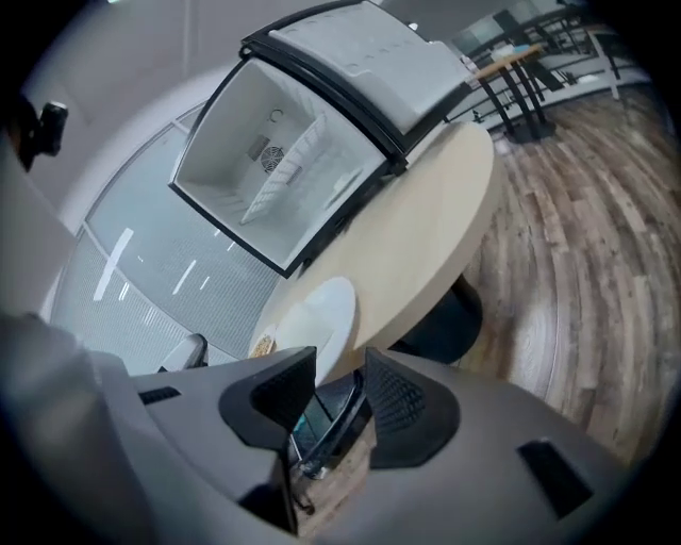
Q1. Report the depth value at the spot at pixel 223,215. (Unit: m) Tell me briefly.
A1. The spot at pixel 223,215 is at a depth of 0.373 meters.

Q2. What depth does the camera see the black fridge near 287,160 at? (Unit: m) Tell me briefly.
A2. The black fridge near 287,160 is at a depth of 0.349 meters.

